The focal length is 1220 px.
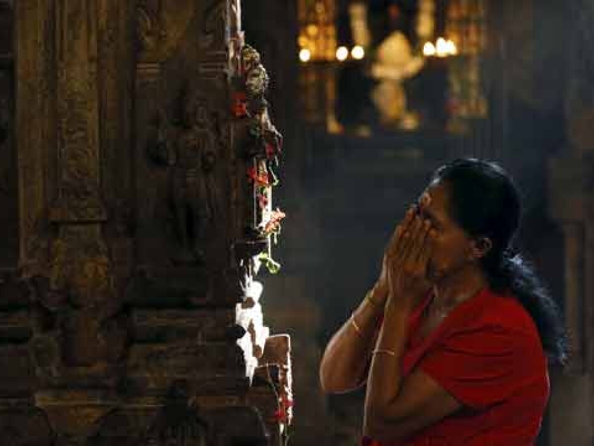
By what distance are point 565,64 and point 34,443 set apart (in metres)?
6.51

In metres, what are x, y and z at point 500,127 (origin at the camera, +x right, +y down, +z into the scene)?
(1.89, -0.89, 11.41)

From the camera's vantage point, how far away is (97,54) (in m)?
5.35

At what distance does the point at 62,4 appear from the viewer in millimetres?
5354

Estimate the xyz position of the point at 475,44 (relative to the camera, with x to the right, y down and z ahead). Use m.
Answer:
(1.73, -1.73, 11.85)

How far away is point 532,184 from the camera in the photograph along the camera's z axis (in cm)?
1082

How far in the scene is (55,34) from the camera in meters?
5.36

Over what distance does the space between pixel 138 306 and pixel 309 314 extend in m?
6.15

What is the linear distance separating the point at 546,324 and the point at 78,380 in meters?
2.41

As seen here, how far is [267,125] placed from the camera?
552 centimetres

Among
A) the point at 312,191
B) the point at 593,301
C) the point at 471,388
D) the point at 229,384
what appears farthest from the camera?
the point at 312,191

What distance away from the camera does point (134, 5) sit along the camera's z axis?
17.6 ft

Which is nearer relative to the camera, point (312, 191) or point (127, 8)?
point (127, 8)

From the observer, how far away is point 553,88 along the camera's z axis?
10.8m

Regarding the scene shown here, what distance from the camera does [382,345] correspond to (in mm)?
3526

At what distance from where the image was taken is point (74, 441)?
208 inches

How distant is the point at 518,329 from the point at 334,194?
339 inches

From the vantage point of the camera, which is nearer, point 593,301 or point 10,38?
point 10,38

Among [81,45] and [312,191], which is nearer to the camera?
[81,45]

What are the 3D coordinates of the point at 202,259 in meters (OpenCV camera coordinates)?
(-0.42, 0.16, 5.38)

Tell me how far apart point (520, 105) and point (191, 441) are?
671 cm

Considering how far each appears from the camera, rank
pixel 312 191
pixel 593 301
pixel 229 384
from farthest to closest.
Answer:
pixel 312 191 > pixel 593 301 > pixel 229 384

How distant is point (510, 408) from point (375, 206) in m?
8.68
